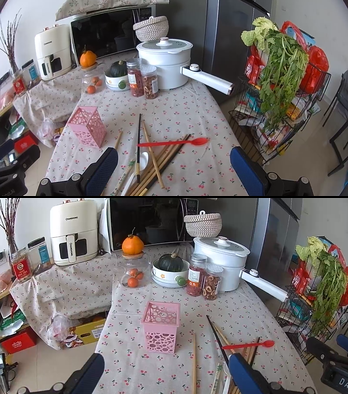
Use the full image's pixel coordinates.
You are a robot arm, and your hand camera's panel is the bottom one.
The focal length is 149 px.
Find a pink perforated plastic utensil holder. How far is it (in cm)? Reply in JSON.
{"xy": [161, 328], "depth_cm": 29.7}
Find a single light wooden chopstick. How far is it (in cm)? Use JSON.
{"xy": [193, 378], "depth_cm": 29.2}
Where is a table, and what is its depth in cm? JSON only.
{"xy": [133, 296], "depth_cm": 52.2}
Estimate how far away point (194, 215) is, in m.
0.498
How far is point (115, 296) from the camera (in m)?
0.521
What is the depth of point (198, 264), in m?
0.465
